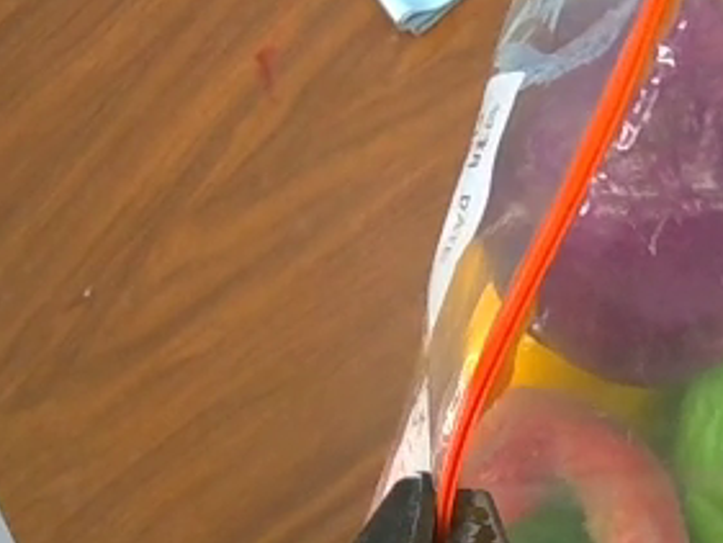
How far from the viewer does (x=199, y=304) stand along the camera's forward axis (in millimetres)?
458

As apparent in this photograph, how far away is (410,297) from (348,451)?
0.069 m

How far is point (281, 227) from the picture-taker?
441 mm

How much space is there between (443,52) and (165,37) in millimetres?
140

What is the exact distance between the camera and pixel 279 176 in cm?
44.4

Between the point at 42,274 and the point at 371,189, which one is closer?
the point at 371,189

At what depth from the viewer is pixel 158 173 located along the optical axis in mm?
475

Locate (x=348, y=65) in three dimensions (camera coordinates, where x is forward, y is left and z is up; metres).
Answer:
(0.433, 0.004, 0.086)

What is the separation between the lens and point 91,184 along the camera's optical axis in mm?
493

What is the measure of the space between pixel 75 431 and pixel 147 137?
5.50 inches

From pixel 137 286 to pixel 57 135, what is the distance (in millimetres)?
89

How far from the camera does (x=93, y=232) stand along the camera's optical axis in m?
0.489

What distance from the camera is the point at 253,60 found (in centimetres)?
45.6

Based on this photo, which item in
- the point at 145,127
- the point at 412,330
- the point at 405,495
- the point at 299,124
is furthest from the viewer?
the point at 145,127

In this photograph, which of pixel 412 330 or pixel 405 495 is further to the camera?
pixel 412 330

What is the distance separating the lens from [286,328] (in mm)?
435

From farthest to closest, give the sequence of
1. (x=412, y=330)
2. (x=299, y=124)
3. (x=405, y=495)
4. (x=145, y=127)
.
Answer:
(x=145, y=127)
(x=299, y=124)
(x=412, y=330)
(x=405, y=495)

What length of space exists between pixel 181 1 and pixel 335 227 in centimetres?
13.5

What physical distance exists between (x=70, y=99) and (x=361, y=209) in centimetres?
16.8

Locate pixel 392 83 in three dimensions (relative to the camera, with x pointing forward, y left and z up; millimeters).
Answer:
(422, -14, 77)

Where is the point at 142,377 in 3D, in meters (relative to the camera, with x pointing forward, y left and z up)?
(0.469, 0.097, -0.048)

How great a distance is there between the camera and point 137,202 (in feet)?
1.571

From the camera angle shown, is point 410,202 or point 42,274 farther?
point 42,274
